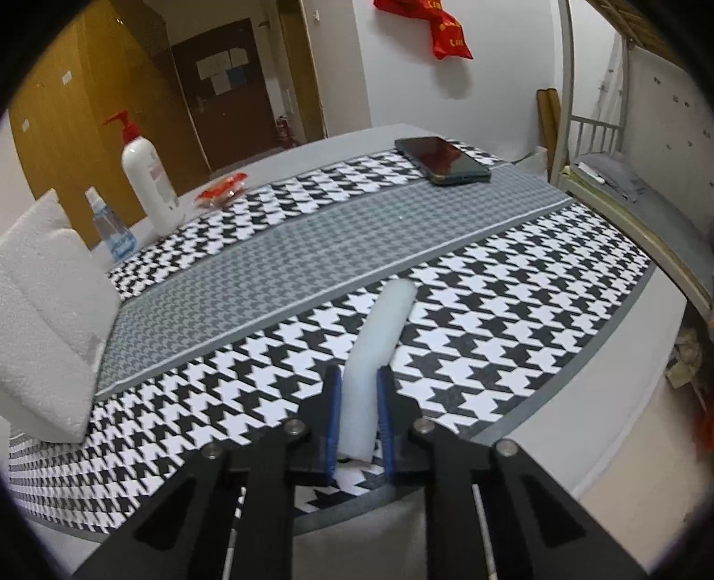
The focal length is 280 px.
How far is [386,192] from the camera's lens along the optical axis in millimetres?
271

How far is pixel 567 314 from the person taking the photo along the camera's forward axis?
0.144 metres

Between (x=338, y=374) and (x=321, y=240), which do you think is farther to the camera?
(x=321, y=240)

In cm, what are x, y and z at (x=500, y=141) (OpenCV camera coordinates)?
(96.1, -108.8, 141.0)

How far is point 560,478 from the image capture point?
0.277 ft

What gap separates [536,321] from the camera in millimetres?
146

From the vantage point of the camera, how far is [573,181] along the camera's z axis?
0.868 m

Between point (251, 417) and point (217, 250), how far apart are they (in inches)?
7.33

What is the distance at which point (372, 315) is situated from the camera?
153 mm

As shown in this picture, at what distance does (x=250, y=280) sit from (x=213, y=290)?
0.119ft

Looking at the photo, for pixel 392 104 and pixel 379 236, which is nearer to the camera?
pixel 379 236

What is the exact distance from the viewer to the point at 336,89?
1.266 metres

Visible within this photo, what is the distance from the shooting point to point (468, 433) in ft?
0.369

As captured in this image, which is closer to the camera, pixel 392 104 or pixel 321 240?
pixel 321 240

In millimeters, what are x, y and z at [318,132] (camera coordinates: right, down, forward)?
(-394, -1724, 2348)

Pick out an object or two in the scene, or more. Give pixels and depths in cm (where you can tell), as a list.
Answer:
- red packet [221, 190]: 31.3 cm
- white pump bottle [150, 179]: 24.7 cm
- black phone [442, 159]: 29.6 cm
- houndstooth cloth [513, 312]: 15.3 cm
- small spray bottle [110, 228]
- foam box [45, 335]

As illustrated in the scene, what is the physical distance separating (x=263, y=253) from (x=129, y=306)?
0.170 metres

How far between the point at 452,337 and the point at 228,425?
13.7 centimetres
